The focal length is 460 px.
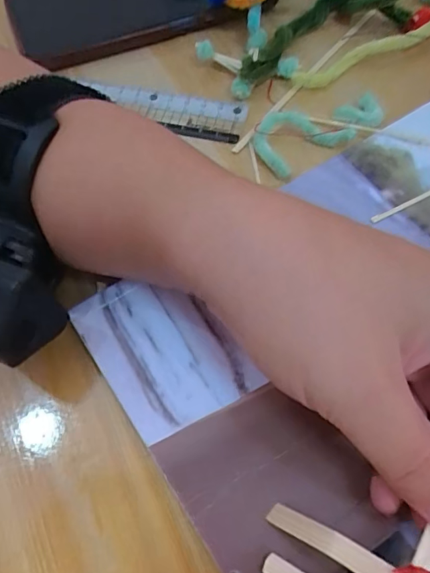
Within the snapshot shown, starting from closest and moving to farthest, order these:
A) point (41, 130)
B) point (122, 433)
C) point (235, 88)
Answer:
point (41, 130), point (122, 433), point (235, 88)

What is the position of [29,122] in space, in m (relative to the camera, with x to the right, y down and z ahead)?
(-0.063, -0.056, 0.159)

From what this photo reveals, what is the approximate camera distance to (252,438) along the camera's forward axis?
0.565 ft

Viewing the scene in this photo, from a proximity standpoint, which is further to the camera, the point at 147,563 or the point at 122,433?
the point at 122,433

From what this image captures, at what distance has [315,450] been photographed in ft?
0.555

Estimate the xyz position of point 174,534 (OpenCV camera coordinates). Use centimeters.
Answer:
(-1.5, 8.9, 16.2)

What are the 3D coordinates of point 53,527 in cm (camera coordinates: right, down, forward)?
(-5.9, 8.8, 16.6)

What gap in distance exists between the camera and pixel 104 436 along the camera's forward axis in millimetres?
180

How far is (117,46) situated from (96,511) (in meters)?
0.262

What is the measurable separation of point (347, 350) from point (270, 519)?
0.250 feet

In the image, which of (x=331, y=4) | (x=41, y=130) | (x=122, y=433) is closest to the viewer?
(x=41, y=130)

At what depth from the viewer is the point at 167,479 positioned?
16.8 cm

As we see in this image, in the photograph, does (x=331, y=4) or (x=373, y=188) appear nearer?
(x=373, y=188)

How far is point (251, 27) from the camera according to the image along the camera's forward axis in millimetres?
279

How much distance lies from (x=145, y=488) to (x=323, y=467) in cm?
6.6

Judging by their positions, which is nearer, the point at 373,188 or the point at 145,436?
the point at 145,436

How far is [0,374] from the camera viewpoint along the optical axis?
0.191m

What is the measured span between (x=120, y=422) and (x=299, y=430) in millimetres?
70

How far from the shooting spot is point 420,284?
12.9cm

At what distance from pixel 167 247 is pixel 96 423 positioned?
0.085 meters

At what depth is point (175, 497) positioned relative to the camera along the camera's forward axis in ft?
0.544

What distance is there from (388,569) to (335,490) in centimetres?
3.4

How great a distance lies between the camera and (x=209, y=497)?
0.165 m
